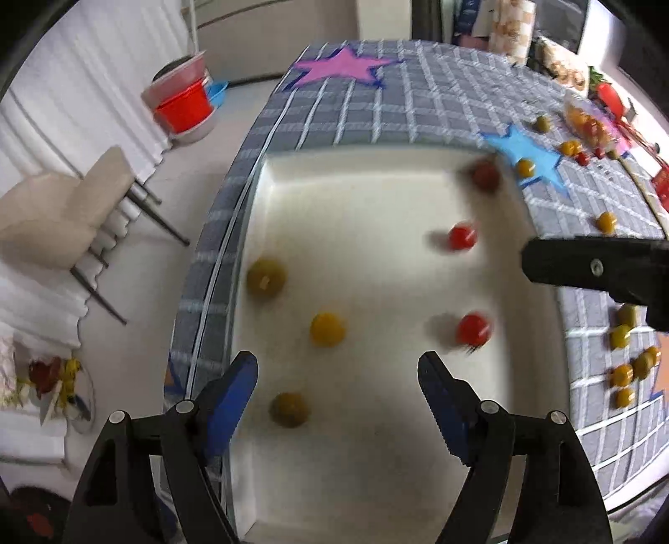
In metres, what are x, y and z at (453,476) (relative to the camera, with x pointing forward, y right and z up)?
(0.119, 0.074, -0.122)

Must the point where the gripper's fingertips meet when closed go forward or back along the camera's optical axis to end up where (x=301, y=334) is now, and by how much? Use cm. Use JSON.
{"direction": "forward", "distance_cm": 3.6}

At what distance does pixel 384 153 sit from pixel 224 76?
2.063 meters

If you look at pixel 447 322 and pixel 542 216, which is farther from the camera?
pixel 542 216

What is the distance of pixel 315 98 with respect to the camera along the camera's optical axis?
27.9 cm

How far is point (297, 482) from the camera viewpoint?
0.427ft

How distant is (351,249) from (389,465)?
0.491ft

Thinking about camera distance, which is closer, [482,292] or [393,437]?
[393,437]

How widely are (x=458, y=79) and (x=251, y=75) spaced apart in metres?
1.796

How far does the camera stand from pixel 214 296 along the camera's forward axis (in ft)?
0.614

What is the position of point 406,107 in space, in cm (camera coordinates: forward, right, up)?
(25.3, 8.4, 21.7)

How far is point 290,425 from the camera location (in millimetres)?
142

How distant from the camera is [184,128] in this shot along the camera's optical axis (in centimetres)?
109.5

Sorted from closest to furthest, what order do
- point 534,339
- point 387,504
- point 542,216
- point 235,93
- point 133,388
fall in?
point 387,504 → point 534,339 → point 542,216 → point 133,388 → point 235,93

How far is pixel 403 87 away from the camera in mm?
275

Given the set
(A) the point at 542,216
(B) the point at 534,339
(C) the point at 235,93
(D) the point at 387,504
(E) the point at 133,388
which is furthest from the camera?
(C) the point at 235,93

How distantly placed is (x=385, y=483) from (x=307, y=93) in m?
0.431

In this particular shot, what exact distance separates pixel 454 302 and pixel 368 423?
0.096m

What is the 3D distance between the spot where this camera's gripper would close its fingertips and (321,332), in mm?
23

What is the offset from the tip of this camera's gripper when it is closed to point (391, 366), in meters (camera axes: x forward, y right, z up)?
(0.021, 0.034, -0.015)

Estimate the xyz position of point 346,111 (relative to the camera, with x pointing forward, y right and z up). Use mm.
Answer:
(259, 12, 209)

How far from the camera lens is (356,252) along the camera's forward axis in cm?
18.4

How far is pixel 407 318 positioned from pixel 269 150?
220mm

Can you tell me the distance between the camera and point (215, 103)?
4.092 feet

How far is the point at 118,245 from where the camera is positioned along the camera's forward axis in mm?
989

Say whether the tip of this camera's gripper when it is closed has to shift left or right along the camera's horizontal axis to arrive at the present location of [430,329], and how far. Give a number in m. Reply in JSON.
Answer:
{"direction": "right", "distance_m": 0.060}
